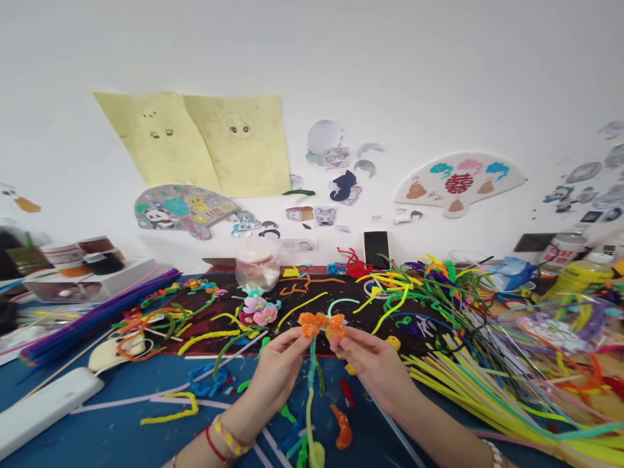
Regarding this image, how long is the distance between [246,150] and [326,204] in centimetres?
27.1

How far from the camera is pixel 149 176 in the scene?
60.0 cm

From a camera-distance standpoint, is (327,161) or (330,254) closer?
(327,161)

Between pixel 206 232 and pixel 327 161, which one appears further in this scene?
pixel 206 232

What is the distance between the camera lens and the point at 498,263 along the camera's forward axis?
63.9cm

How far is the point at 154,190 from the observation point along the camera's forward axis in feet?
2.039

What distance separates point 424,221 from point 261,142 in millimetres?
532

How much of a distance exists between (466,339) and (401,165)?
522 millimetres

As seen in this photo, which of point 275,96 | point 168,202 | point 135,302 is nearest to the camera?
point 275,96

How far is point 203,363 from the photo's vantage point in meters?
0.370

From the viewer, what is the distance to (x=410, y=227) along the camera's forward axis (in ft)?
2.027

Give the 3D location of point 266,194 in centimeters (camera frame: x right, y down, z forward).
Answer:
(-12.8, -14.7, 59.9)

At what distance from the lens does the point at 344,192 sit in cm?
57.6

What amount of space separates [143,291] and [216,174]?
0.443 meters

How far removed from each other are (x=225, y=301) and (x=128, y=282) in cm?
33.9

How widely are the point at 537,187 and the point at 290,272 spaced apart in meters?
0.772

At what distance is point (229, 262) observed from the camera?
0.746 meters

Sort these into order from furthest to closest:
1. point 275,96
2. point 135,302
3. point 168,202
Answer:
point 168,202
point 135,302
point 275,96

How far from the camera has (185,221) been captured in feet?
2.179

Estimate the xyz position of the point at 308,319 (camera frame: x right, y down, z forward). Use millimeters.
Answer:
(-4, 158, 282)

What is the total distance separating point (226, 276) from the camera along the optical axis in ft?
2.165

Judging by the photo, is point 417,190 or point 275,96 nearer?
point 275,96

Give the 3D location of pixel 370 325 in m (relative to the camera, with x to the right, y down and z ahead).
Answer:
(0.123, 0.253, 0.415)
